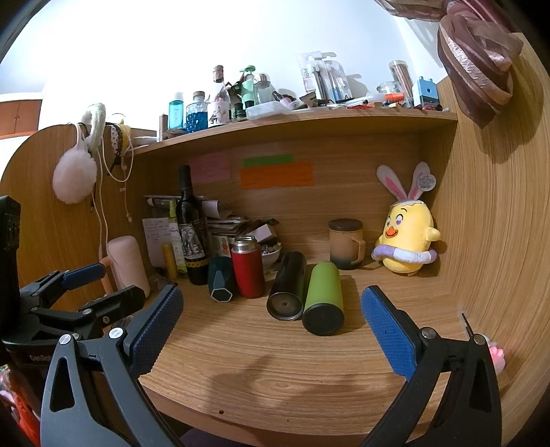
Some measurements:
Shifting the red flask located at (248, 266) onto where the brown mug located at (345, 243) is means going, along the camera's axes, 22.7 cm to the right, 3.9 cm up and 7.4 cm forward.
versus the brown mug, the green tumbler located at (323, 297) in camera depth: closer
The horizontal direction the brown mug must move in the image to reach the dark teal cup is left.
direction to move the green tumbler located at (323, 297) to reach the dark teal cup, left or right: left
The black tumbler located at (287, 285) is offset from the green tumbler located at (323, 297), in the camera's directions, by 5.2 cm to the left, 0.6 cm up and 5.6 cm forward.
